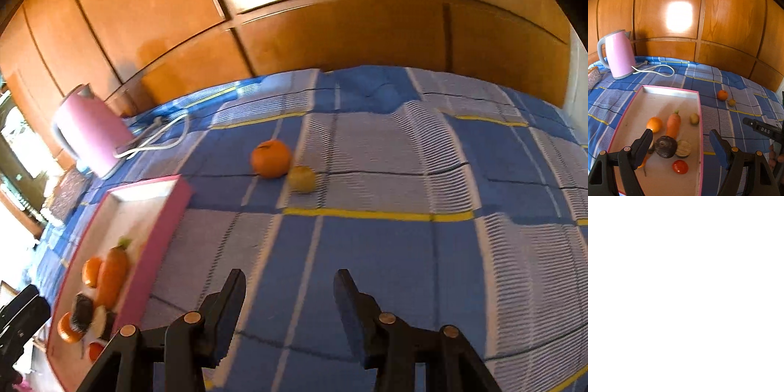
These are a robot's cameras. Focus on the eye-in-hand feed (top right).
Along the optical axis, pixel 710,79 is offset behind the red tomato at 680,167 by 11.4 inches.
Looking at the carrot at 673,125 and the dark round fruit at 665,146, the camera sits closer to the dark round fruit.
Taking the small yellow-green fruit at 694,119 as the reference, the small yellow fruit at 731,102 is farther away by 3.1 inches.
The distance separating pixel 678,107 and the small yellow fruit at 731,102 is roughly 7.5 inches.
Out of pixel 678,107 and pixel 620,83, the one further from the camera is pixel 620,83.
